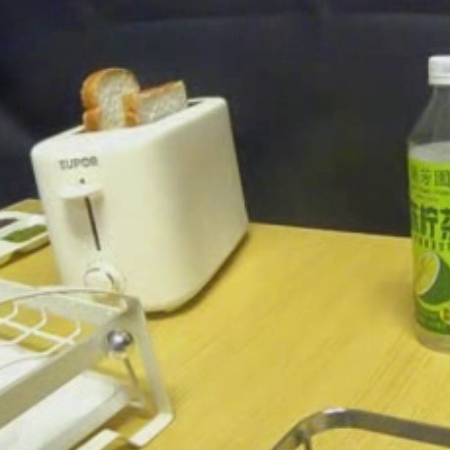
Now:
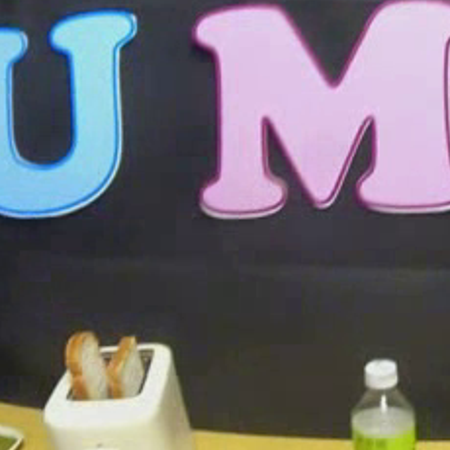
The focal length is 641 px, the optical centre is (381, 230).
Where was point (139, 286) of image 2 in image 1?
[219, 48]
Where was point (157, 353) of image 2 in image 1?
[208, 103]
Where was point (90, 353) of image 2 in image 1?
[118, 91]
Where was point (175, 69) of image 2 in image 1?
out of view
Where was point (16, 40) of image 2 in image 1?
out of view
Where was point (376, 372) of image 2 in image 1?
[444, 64]
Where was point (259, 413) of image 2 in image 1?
[340, 207]
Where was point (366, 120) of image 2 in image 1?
out of view
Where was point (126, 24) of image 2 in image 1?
out of view
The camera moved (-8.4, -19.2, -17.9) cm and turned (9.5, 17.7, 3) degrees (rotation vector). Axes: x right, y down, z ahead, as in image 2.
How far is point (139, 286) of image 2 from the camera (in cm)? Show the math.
Same point in image 1: (219, 48)
Lens distortion: too large to triangulate
Estimated depth ≈ 82.5 cm
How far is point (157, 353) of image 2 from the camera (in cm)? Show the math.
Same point in image 1: (208, 103)
Lens distortion: too large to triangulate
Estimated depth ≈ 70.0 cm
